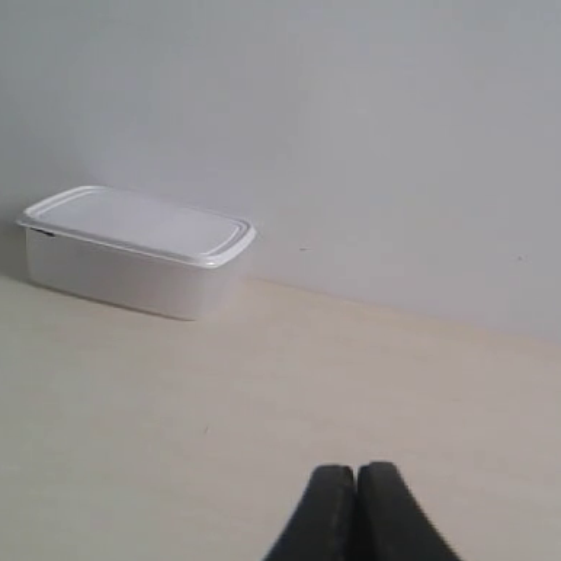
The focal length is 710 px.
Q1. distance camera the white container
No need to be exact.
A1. The depth is 609 mm.

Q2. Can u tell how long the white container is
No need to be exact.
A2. I make the white container about 193 mm.

